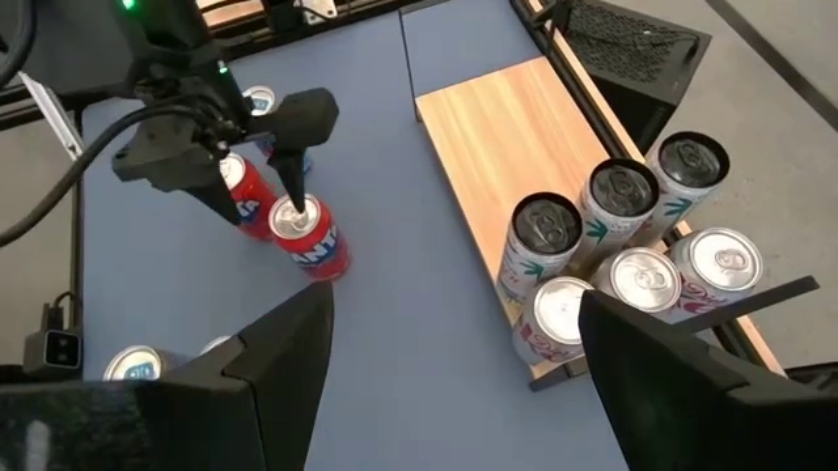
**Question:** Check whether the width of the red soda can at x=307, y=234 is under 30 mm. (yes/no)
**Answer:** no

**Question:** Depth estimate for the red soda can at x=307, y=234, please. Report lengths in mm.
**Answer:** 430 mm

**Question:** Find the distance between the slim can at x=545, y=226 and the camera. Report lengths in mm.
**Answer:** 333 mm

